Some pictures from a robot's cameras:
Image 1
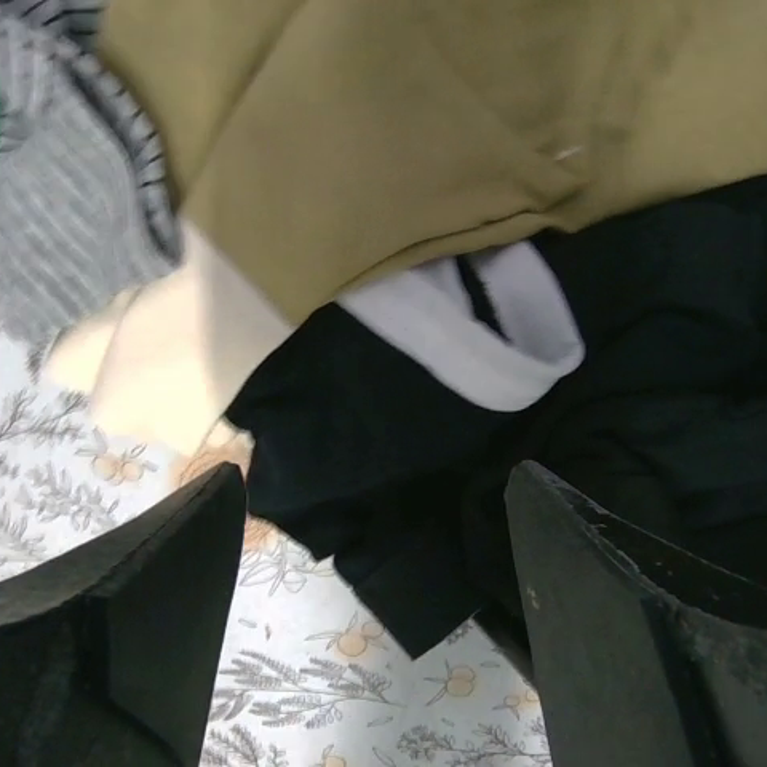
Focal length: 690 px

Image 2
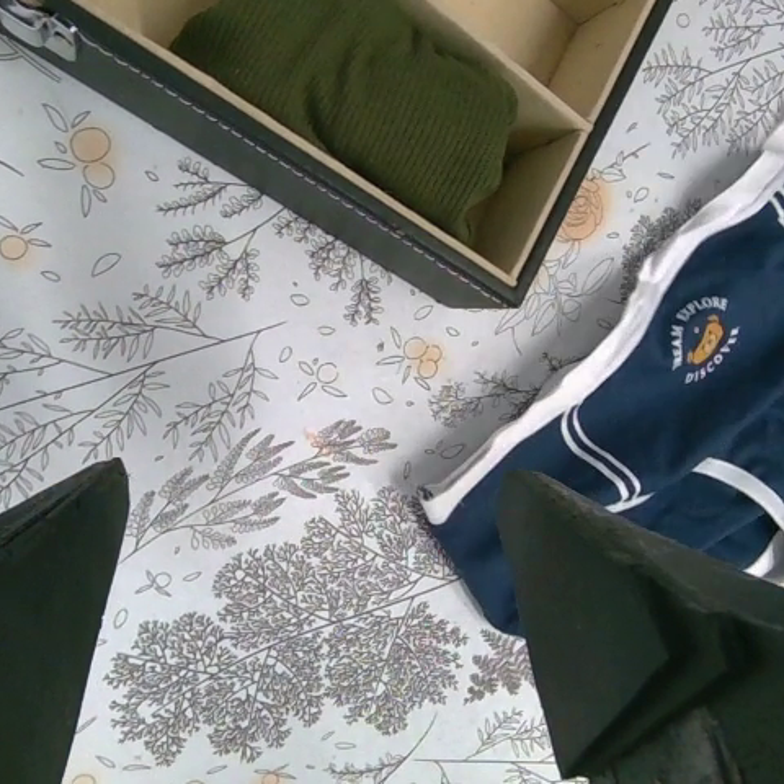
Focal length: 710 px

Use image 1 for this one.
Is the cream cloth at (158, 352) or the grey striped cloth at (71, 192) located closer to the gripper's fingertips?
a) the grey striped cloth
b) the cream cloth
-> b
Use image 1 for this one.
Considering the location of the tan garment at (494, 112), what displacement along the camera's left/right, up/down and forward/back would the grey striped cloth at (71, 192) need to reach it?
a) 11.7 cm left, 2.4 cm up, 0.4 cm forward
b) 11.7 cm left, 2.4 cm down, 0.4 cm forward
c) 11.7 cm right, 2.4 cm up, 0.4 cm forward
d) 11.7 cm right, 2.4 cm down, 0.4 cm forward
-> c
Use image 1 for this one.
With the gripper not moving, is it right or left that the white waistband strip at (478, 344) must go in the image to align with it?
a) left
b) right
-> a
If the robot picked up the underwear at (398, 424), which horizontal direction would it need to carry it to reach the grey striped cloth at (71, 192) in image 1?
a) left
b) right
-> a
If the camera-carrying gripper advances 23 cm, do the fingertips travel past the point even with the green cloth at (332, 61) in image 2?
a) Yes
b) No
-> a
